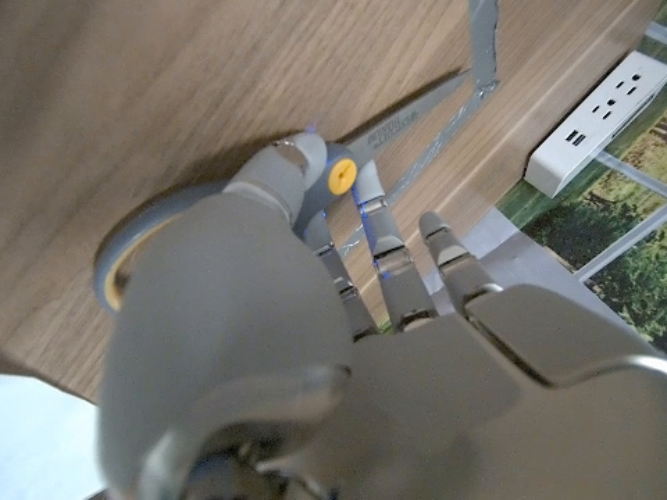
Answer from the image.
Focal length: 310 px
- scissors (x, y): column 405, row 120
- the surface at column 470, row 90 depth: 20 cm
